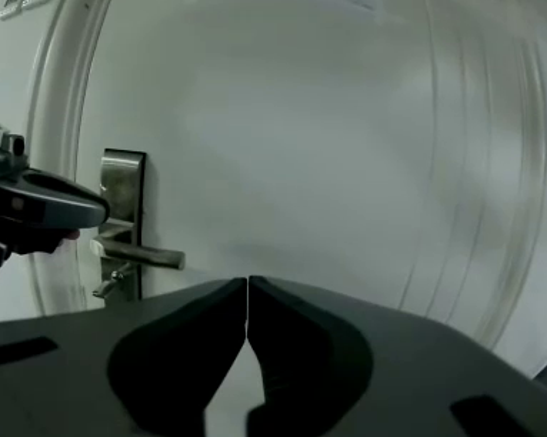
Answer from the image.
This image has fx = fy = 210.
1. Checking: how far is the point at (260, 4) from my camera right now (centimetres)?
Approximately 22.2 centimetres.
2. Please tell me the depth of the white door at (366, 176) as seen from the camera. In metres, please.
That's 0.301 metres.
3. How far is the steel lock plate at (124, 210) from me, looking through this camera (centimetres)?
27.3 centimetres, roughly.
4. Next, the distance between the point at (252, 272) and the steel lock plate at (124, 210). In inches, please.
It comes to 8.2 inches.
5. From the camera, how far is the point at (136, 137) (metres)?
0.258 metres or so.
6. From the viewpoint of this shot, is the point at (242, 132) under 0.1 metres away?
no
